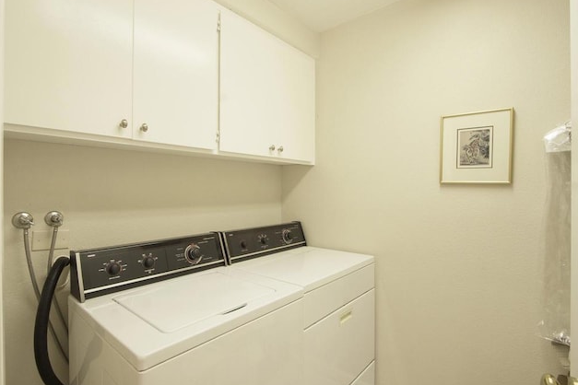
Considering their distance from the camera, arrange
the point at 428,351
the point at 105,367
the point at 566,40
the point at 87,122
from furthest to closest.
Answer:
the point at 428,351 → the point at 566,40 → the point at 87,122 → the point at 105,367

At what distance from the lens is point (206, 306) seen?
1.01 meters

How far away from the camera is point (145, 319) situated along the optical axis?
0.91m

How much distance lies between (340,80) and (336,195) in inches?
31.5

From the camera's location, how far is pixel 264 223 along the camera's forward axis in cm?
216

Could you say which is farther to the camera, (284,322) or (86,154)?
(86,154)

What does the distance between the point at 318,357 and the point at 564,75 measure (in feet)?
5.49

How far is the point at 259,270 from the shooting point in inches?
58.7

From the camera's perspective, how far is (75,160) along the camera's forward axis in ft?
4.15

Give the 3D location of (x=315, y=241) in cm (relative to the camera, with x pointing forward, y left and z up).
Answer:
(210, -20, -37)

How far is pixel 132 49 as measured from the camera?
1.12 m

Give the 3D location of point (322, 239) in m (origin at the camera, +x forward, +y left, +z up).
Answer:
(2.06, -0.25, -0.34)

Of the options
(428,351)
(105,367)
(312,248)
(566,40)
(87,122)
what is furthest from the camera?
(312,248)

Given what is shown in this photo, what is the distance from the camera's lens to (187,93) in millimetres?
1301

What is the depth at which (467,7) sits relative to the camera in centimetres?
145

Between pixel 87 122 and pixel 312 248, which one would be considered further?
pixel 312 248

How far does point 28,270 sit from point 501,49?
7.73 feet

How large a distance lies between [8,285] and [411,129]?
80.6 inches

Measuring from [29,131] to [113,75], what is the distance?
34 cm

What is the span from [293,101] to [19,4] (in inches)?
52.2

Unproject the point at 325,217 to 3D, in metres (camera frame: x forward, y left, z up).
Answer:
(2.04, -0.27, -0.18)

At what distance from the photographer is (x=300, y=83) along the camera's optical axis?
6.32 feet

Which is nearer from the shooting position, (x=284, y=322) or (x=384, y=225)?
(x=284, y=322)
